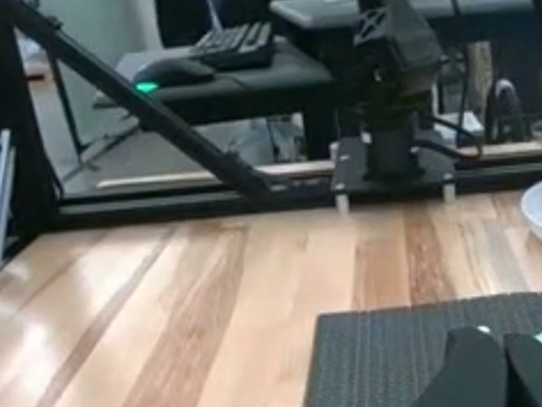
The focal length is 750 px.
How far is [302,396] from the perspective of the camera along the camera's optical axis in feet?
1.436

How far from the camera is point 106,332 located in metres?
0.565

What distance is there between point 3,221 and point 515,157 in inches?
19.66

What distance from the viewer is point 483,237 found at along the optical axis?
0.621m

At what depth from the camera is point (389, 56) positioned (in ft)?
2.280

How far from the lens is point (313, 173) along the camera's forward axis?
0.822m

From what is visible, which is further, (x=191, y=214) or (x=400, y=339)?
(x=191, y=214)

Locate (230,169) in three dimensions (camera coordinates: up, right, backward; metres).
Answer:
(0.034, -0.036, -0.773)

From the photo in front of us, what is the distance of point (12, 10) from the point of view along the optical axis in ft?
2.483

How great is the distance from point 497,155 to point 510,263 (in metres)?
0.246

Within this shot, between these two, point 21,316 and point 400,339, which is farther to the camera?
point 21,316

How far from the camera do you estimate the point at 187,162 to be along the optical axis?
86.6 centimetres

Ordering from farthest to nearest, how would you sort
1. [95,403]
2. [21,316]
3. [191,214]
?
[191,214] → [21,316] → [95,403]

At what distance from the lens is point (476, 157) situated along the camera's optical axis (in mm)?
773

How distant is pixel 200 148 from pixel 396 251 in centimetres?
24.1

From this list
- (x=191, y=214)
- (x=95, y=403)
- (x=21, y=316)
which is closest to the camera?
(x=95, y=403)

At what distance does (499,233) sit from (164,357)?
29.7 cm

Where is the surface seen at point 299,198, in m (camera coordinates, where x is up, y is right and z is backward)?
(0.004, 0.032, -0.766)

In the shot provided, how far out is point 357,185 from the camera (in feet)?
2.461

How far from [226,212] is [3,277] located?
0.679 ft

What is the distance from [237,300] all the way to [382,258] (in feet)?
0.400

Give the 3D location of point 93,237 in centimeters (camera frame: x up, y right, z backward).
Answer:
(-3.4, -16.6, -77.6)

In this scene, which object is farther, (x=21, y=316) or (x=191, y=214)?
(x=191, y=214)
